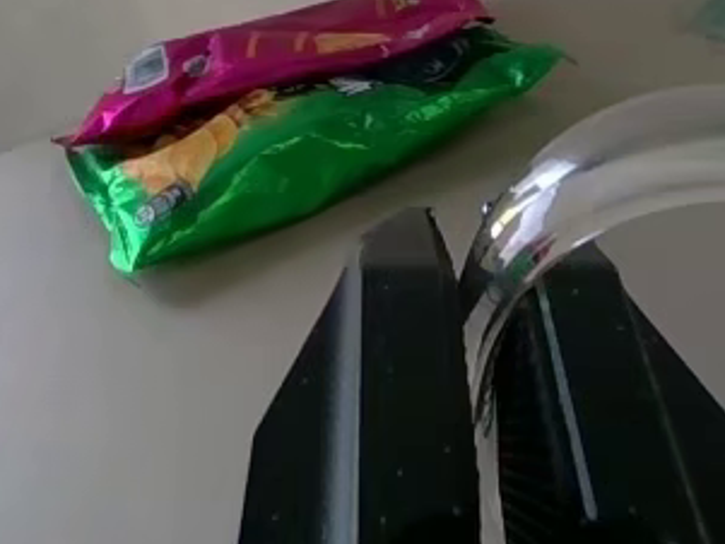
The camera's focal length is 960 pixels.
farther-by the spot at (x=326, y=213) vs the spot at (x=444, y=465) - 309 mm
the spot at (x=699, y=405) vs the spot at (x=217, y=37) farther - The spot at (x=217, y=37)
more remote of the spot at (x=331, y=338) and the spot at (x=162, y=239) - The spot at (x=162, y=239)
